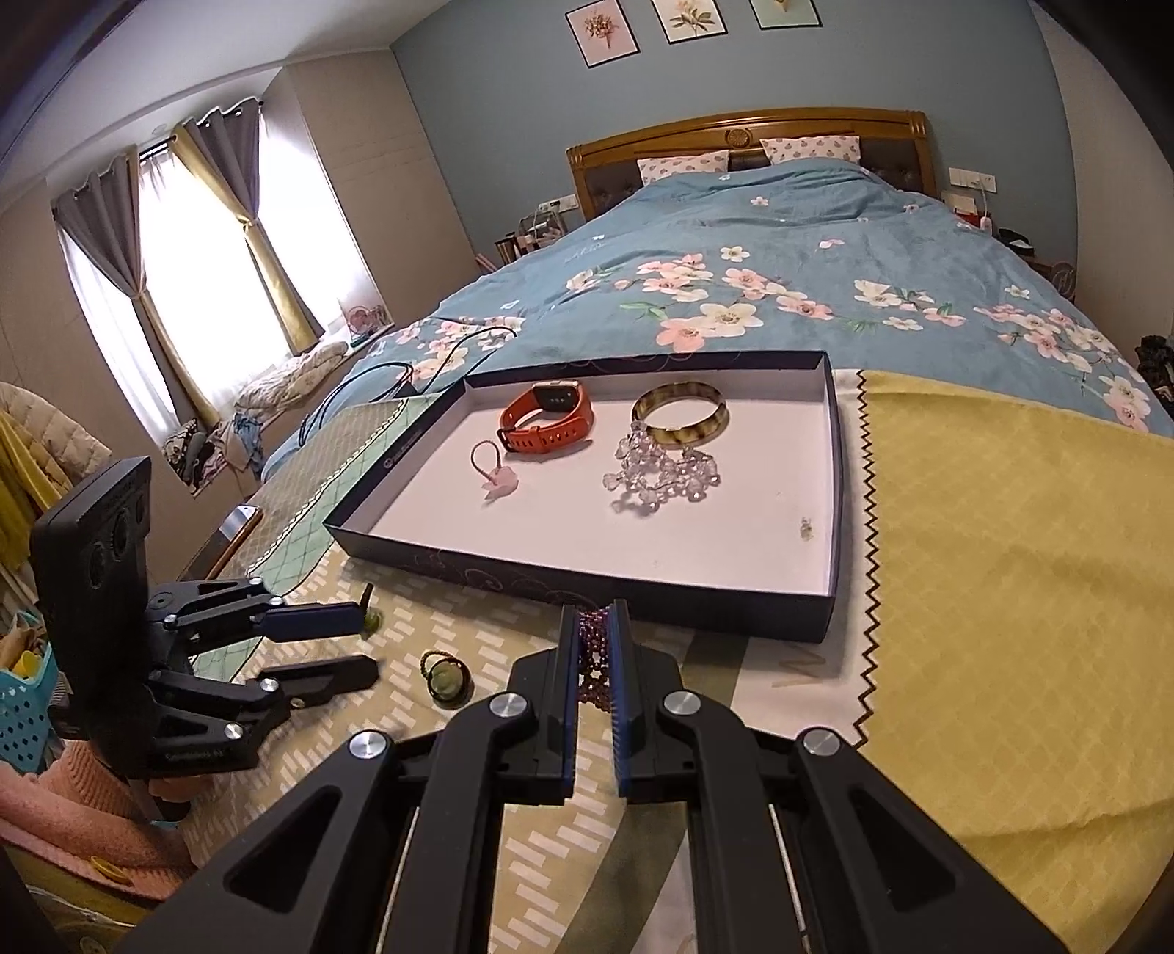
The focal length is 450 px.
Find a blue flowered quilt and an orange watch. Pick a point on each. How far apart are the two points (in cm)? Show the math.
Blue flowered quilt: at (805, 253), depth ≈ 76.6 cm
Orange watch: at (564, 398), depth ≈ 32.3 cm
Offset across the image ≈ 66.2 cm
Depth offset = 76.6 - 32.3 = 44.3 cm
Straight-line distance = sqrt(offset across the image^2 + depth offset^2) = sqrt(66.2^2 + 44.3^2) = 79.7 cm
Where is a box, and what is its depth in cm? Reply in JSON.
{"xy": [748, 561], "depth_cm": 19.3}
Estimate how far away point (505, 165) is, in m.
2.094
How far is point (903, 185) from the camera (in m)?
1.186
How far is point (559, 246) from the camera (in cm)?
135.8
